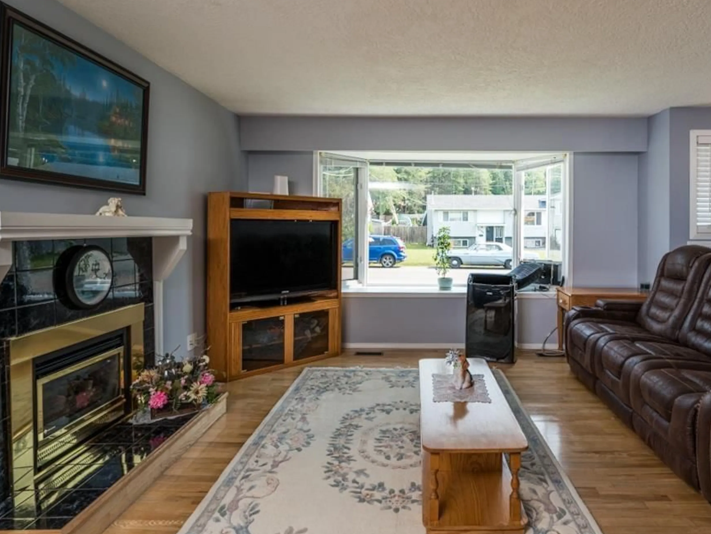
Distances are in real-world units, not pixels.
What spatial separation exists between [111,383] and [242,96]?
8.01ft

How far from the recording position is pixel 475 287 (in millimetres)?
4397

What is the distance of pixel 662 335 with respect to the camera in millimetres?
3296

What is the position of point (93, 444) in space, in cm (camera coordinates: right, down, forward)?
(-137, 94, 278)

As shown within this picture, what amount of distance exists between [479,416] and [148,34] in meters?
2.84

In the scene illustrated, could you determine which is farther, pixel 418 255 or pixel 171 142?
pixel 418 255

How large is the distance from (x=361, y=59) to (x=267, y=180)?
2.34 meters

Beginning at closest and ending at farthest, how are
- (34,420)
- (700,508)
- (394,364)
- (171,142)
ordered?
1. (700,508)
2. (34,420)
3. (171,142)
4. (394,364)

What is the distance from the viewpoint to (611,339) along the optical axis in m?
3.19

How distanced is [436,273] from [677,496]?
11.3ft

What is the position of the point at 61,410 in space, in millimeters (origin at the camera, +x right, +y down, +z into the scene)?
(-1480, 726, 2685)

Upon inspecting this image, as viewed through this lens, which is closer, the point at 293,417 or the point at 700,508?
the point at 700,508

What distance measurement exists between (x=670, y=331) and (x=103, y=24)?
14.0 ft

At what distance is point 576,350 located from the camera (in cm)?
365

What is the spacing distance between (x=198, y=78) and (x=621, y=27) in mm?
2978

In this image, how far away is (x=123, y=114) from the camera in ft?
9.81

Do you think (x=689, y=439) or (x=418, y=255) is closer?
(x=689, y=439)

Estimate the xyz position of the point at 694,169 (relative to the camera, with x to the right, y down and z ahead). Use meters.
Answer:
(3.14, -0.90, 3.80)

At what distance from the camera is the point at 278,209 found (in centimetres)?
451

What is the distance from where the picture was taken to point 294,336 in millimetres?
4608

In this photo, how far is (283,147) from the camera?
4838 millimetres

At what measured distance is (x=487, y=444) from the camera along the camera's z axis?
6.38 feet

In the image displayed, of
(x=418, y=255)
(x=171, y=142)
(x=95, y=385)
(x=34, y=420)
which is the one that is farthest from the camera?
(x=418, y=255)
